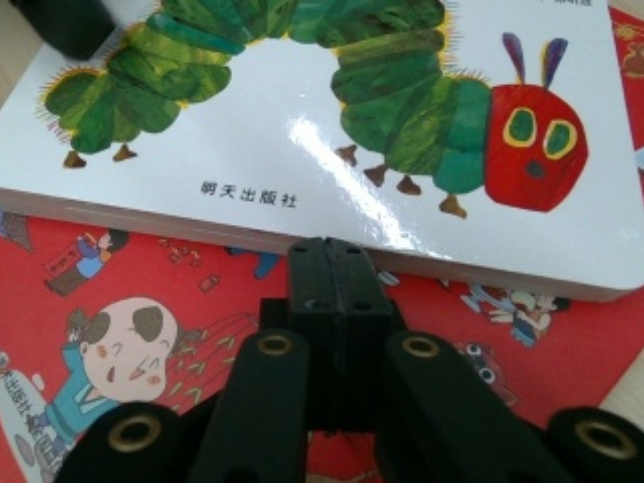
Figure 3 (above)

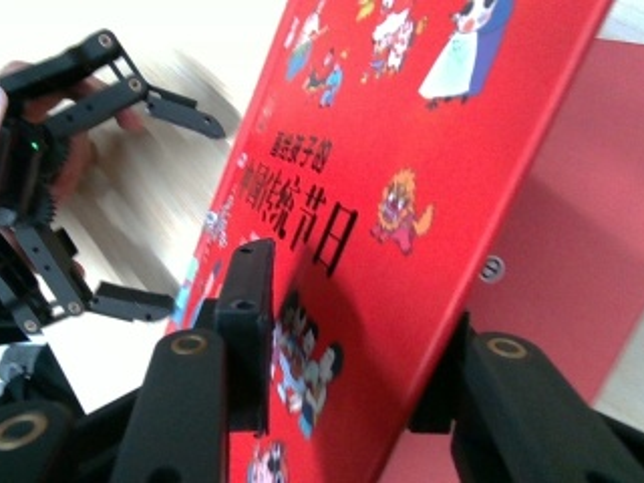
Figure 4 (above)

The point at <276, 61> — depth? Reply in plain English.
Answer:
The point at <276, 61> is at a depth of 20.0 cm.
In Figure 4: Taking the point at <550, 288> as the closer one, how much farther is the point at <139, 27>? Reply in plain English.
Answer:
Relative to the point at <550, 288>, the point at <139, 27> is further back by 9.9 cm.
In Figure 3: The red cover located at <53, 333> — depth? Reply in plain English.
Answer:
Measured from the camera, the red cover located at <53, 333> is 10.8 cm away.
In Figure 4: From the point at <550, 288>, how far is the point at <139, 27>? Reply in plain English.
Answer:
Going straight from the point at <550, 288> to the point at <139, 27> covers 26.5 cm.
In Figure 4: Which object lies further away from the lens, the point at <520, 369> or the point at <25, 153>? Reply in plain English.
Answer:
Of the point at <520, 369> and the point at <25, 153>, the more distant from the viewpoint is the point at <25, 153>.
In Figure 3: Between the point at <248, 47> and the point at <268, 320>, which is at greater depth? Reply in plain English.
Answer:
Looking at the point at <248, 47> and the point at <268, 320>, the one further back is the point at <248, 47>.
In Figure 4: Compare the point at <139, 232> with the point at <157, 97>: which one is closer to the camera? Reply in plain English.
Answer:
From the camera's viewpoint, the closer of the point at <139, 232> and the point at <157, 97> is the point at <157, 97>.
